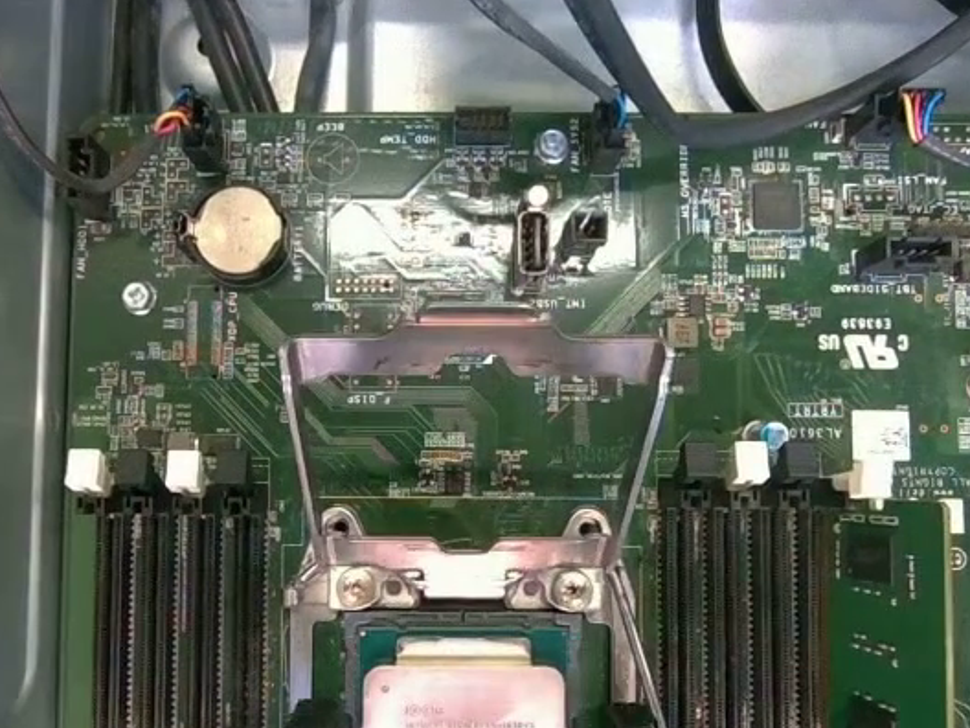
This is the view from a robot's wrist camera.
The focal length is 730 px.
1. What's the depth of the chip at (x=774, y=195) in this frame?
166 millimeters.
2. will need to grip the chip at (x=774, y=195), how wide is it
11 millimeters.
